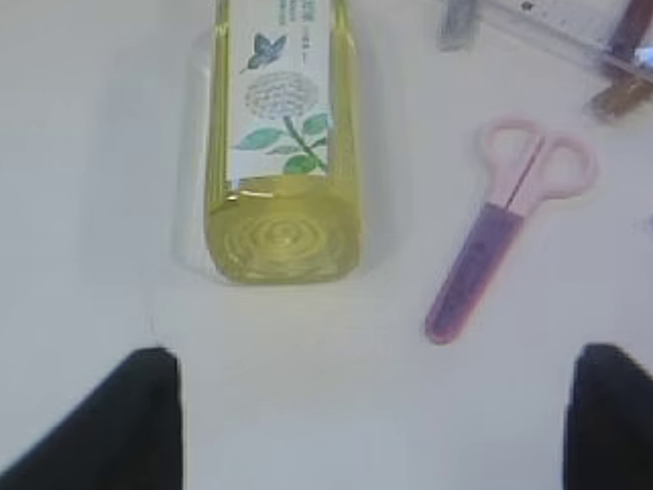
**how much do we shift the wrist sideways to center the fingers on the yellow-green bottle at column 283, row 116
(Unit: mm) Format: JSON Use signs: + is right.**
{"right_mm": -32}

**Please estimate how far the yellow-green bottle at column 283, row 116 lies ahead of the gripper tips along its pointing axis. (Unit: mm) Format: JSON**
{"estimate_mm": 264}

